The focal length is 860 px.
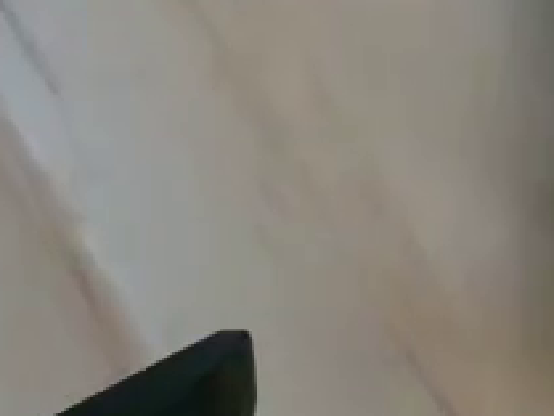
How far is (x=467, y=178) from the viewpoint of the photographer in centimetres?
16.5

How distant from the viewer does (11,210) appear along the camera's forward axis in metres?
0.195

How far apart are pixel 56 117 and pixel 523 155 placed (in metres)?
0.096

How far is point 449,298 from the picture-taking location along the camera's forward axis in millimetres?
165

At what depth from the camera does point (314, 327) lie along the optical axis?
17.4cm

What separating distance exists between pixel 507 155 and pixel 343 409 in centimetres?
5.9

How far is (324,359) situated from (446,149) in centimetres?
4.8

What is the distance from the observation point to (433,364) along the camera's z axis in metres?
0.166

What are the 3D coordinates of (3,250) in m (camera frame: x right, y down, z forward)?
(-0.054, 0.009, 0.195)

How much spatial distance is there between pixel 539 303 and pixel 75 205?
96mm

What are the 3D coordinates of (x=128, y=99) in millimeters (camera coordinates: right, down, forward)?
(-29, -22, 188)

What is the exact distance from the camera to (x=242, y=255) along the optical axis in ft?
0.587

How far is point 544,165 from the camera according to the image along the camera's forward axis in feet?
0.526

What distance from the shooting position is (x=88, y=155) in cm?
19.0

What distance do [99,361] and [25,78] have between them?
0.060 meters

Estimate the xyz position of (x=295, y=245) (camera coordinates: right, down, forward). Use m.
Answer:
(0.004, 0.007, 0.176)

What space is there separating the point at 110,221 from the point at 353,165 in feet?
0.169

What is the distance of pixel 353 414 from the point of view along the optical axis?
0.560ft
